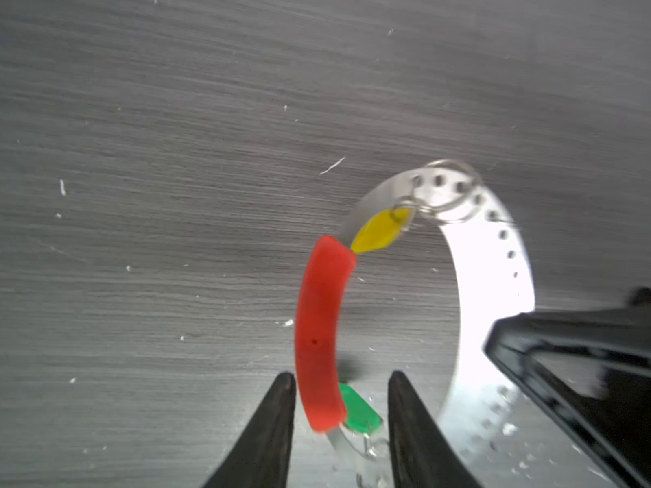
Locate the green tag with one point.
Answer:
(359,412)

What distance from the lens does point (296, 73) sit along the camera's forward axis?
8.49 inches

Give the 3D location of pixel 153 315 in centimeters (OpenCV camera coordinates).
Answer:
(-11.7, 4.6, 19.6)

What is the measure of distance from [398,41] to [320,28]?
0.221 ft

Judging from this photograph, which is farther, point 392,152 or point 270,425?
point 392,152

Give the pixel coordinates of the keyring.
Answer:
(487, 261)

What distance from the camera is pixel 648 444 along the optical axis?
0.313 feet

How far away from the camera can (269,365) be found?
0.201 meters

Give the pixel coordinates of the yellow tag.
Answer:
(377, 232)

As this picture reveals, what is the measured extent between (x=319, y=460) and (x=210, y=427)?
7.9 cm

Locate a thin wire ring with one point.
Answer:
[449, 190]

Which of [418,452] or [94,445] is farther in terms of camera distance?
[94,445]

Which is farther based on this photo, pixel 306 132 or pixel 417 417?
pixel 306 132

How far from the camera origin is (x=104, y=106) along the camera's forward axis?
0.200 metres

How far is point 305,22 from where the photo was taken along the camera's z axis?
219mm

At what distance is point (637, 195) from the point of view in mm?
243

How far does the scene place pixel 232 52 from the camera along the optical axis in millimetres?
211

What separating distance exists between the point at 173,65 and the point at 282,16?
9.3 centimetres

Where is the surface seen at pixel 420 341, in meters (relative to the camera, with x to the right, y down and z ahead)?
(0.076, 0.071, 0.214)

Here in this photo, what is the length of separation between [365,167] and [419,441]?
18.3 centimetres

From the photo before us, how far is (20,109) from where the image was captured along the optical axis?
194 millimetres
